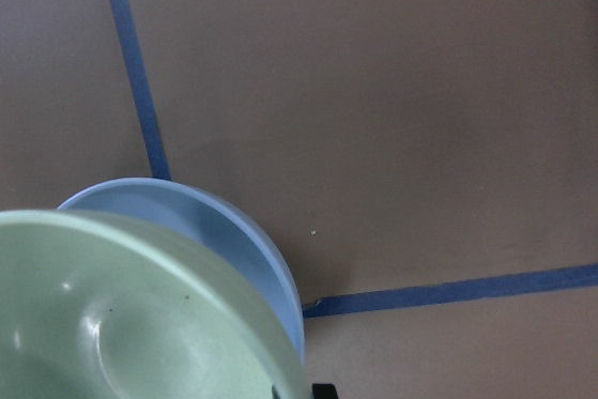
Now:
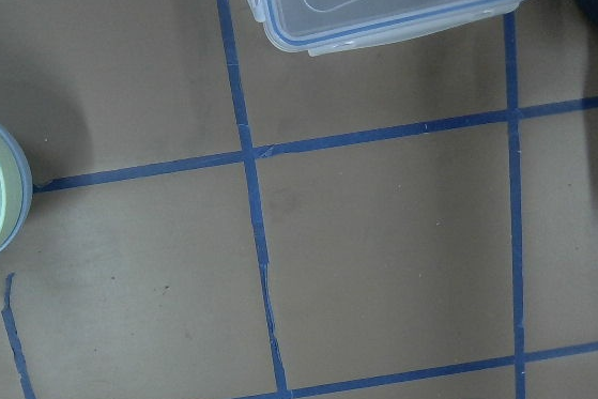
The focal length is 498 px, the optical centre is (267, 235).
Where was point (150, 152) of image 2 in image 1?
[509, 253]
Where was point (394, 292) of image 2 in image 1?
out of view
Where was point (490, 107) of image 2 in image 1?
out of view
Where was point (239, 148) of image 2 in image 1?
out of view
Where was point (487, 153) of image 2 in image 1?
out of view
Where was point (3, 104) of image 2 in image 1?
[244, 174]
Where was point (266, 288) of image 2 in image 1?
out of view
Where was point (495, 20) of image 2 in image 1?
out of view
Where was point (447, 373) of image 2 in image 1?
out of view
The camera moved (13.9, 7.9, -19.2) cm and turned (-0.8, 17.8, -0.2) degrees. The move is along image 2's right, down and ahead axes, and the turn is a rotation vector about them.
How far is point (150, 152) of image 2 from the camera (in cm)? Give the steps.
Same point in image 1: (509, 253)
Lens distortion: small
With the camera's turn undone = (509, 253) rotated by (0.8, -17.8, 0.2) degrees = (338, 245)
Shift in x = 338 - 150 = 188 px
Pixels from centre = 338 - 267 = 71 px
Depth = (focal length * move right - pixels from centre * move ahead) / shift = (498 * 13.9 - 71 * (-19.2)) / 188 = (6922.2 - (-1363.2)) / 188 = 8285.4 / 188 = 44.1 cm
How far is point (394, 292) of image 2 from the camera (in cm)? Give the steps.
Same point in image 1: out of view, so can't triangulate
Estimated depth ≈ 47.8 cm
